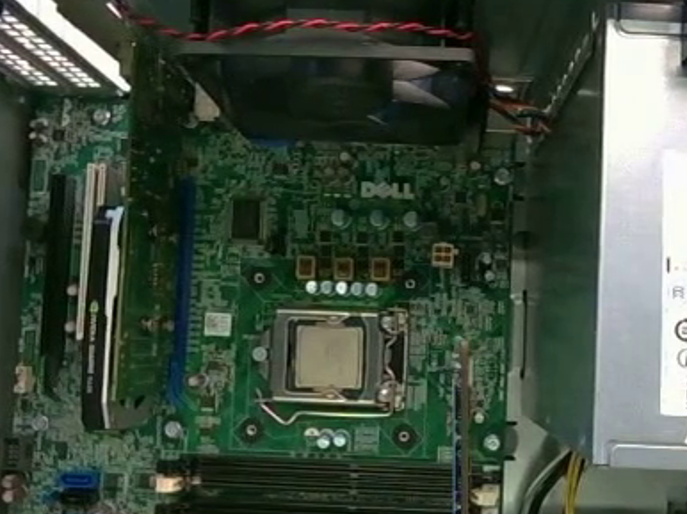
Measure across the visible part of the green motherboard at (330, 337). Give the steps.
Physical span ≈ 24.2 cm
Endpoints: (21, 309), (507, 354)
Apparent span = √((507 - 21)² + (354 - 309)²) = 488 px
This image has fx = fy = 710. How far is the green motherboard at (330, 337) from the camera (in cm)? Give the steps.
Distance = focal length × physical span / apparent span = 710 × 24.2 / 488 = 35.2 cm
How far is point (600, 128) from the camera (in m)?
0.21
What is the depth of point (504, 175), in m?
0.35
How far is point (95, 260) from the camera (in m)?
0.28
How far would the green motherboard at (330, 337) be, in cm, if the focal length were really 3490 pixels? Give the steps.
Distance = focal length × physical span / apparent span = 3490 × 24.2 / 488 = 173.1 cm
